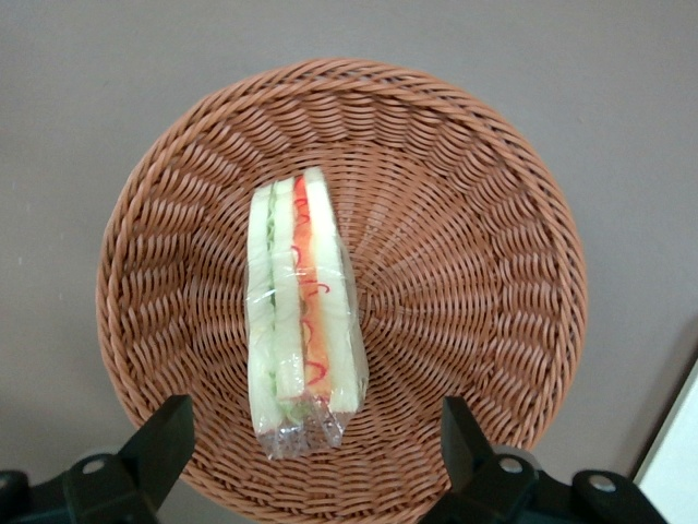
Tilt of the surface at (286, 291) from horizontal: 43°
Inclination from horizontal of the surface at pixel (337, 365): 36°
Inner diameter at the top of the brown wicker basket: 27 cm
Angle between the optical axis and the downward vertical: 8°
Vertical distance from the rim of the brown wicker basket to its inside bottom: 5 cm
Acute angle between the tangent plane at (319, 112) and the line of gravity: 28°
